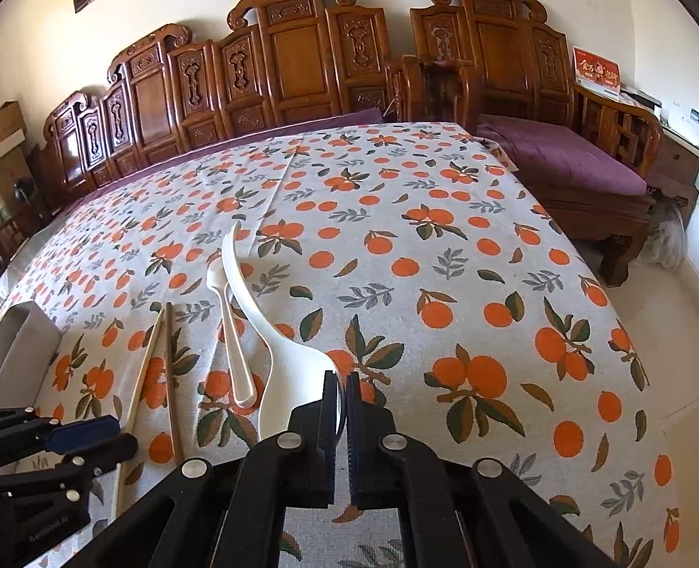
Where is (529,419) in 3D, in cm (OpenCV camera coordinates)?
(9.9, 7.1, 13.1)

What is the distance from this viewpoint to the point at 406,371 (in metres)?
0.165

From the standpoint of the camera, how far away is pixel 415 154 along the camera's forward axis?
39.5 cm

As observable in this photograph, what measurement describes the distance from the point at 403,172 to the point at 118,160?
156.1cm

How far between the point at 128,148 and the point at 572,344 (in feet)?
5.640

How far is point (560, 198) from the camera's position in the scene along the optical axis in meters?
0.607

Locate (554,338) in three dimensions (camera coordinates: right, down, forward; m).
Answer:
(0.135, 0.033, 0.164)

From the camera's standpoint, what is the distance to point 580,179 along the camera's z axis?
1.877ft

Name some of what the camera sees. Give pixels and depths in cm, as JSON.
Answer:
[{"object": "light chopstick", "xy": [141, 382], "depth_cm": 17.5}, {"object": "purple cushion", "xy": [565, 156], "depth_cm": 60.5}]

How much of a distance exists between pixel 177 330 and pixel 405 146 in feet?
1.281

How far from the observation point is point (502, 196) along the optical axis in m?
0.294

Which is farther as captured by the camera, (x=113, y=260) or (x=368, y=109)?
(x=368, y=109)

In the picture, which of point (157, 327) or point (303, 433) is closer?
point (303, 433)

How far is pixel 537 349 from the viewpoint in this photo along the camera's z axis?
161 millimetres

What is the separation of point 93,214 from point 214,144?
0.700 metres

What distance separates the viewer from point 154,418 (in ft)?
0.506

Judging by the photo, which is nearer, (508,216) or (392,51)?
(508,216)

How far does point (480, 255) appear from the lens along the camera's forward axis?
229 millimetres
